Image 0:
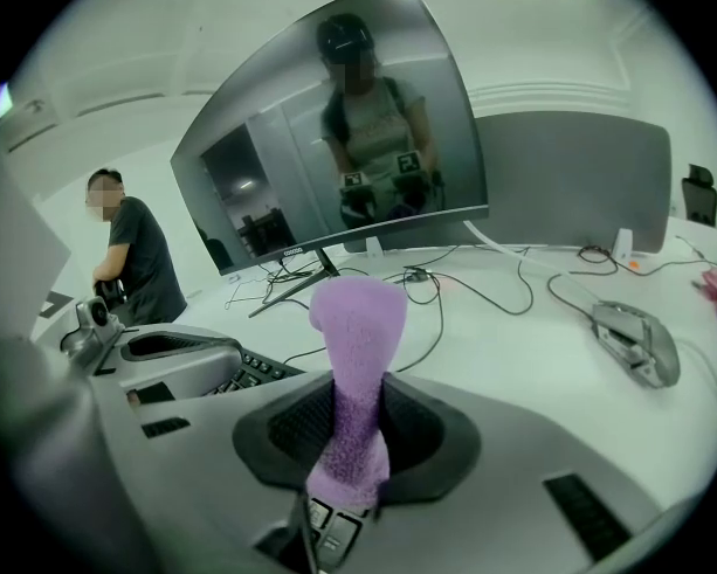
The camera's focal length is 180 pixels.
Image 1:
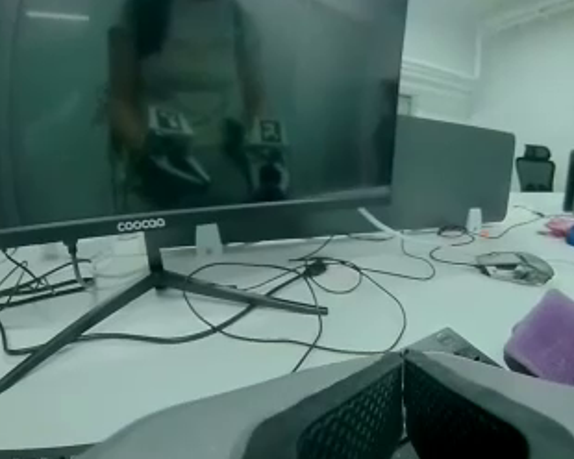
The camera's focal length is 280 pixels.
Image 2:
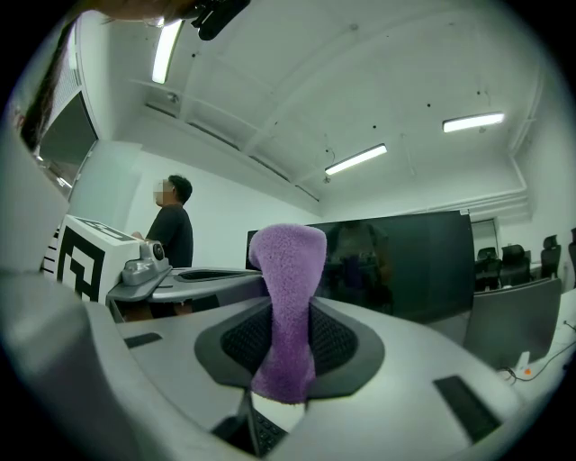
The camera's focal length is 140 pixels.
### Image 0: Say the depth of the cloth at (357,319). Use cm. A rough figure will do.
Around 10 cm.

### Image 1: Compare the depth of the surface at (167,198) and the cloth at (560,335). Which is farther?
The surface at (167,198) lies farther out.

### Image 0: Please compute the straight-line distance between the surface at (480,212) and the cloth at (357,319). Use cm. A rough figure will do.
roughly 21 cm

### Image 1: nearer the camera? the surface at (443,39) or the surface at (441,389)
That would be the surface at (441,389).

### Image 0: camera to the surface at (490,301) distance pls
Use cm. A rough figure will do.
Looks like 19 cm.

